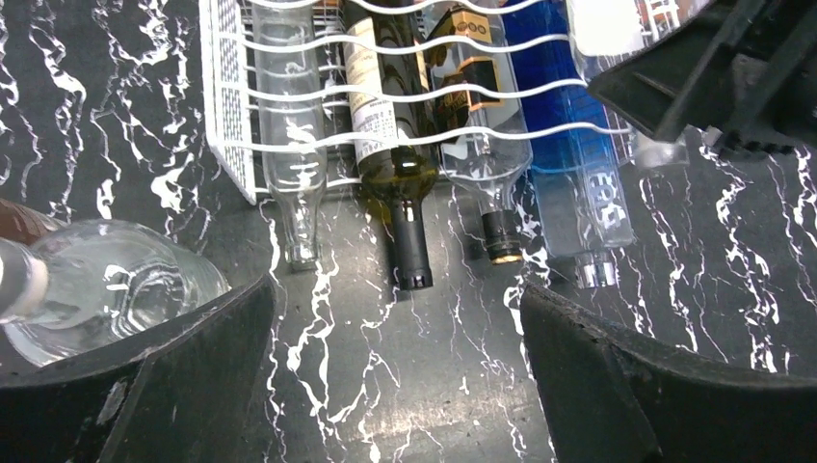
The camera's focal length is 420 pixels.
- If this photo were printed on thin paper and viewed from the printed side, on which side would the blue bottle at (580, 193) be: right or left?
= right
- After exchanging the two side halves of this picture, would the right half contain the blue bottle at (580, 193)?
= no
